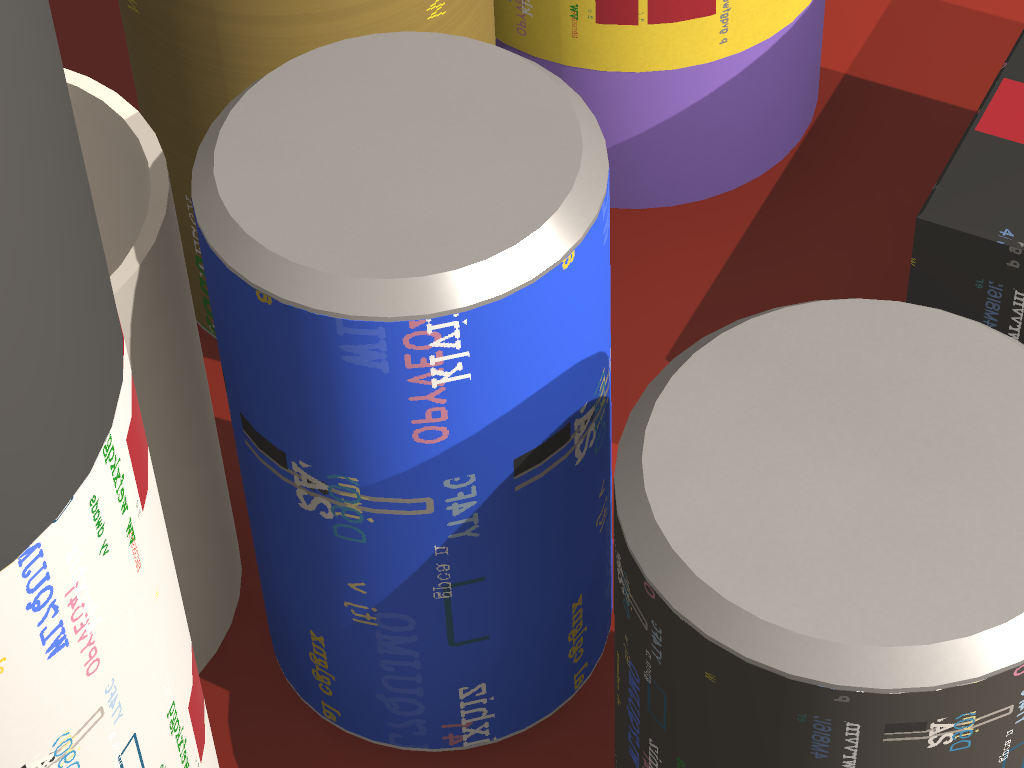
Query: Figure out whether the surface at (182,155) or the can at (418,379) is nearer the camera. Answer in a sentence.
Result: The can at (418,379) is in front.
Query: I want to know how far the surface at (832,760) is from the camera. In cm, please. Tell me briefly.
Result: 33.7 centimetres.
Query: Please tell me the depth of the surface at (766,644) as seen from the camera. In cm, please. Answer in a sentence.
Result: That's 32.7 centimetres.
